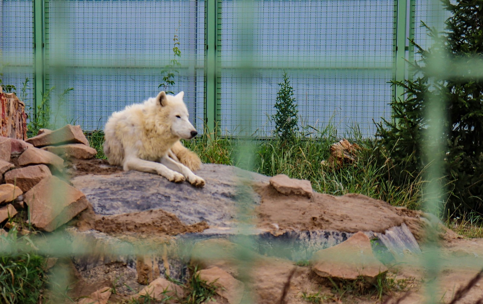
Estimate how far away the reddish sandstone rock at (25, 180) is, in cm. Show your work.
Opposite edges: (5, 182), (51, 173)
True size ≈ 34.1 cm
Size in pixels = √((51 − 5)² + (182 − 173)²) = 47 px
Focal length ≈ 940 px
Distance from the camera = focal length × true size ÷ size in pixels = 940 × 34.1 ÷ 47 = 682.0 cm
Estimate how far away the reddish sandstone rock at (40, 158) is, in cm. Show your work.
Opposite edges: (19, 155), (63, 160)
True size ≈ 35.5 cm
Size in pixels = √((63 − 19)² + (160 − 155)²) = 44 px
Distance from the camera = focal length × true size ÷ size in pixels = 940 × 35.5 ÷ 44 = 758.4 cm
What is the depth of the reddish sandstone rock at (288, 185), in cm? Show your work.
Opposite edges: (269, 180), (312, 191)
True size ≈ 40.6 cm
Size in pixels = √((312 − 269)² + (191 − 180)²) = 44 px
Distance from the camera = focal length × true size ÷ size in pixels = 940 × 40.6 ÷ 44 = 867.4 cm
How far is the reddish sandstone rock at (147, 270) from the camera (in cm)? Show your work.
Opposite edges: (147, 255), (147, 284)
True size ≈ 18.8 cm
Size in pixels = 284 − 255 = 29 px
Distance from the camera = focal length × true size ÷ size in pixels = 940 × 18.8 ÷ 29 = 609.4 cm
